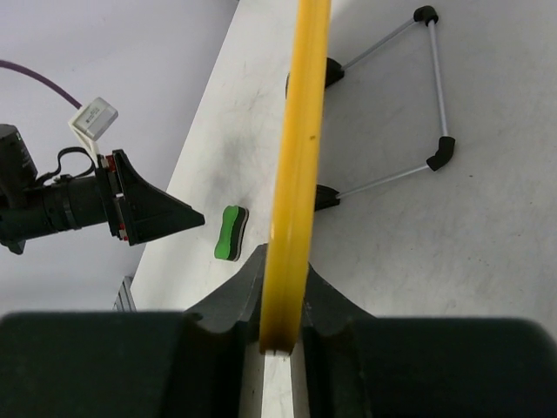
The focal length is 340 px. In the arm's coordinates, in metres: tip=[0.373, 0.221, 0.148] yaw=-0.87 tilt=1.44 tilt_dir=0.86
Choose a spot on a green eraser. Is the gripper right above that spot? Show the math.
Green eraser: pixel (235, 215)
Going straight down, the gripper lands at: (433, 299)
Offset right in the image ≈ -0.227 m
Offset up in the image ≈ 0.148 m
Image right, in the arm's axes = (cos(yaw), sin(yaw)) = (cos(-0.87), sin(-0.87)) = (0.645, -0.764)
Image up, in the arm's axes = (-sin(yaw), cos(yaw)) = (0.764, 0.645)
Move = offset right * image right + offset up * image up = -0.227 * (0.645, -0.764) + 0.148 * (0.764, 0.645) = (-0.033, 0.269) m
New position = tip + move = (0.373, 0.221) + (-0.033, 0.269) = (0.340, 0.490) m
Distance to move = sqrt((-0.033)^2 + 0.269^2) = 0.271 m
Lined up (within 0.02 m)? 0.271 >= 0.02, so no
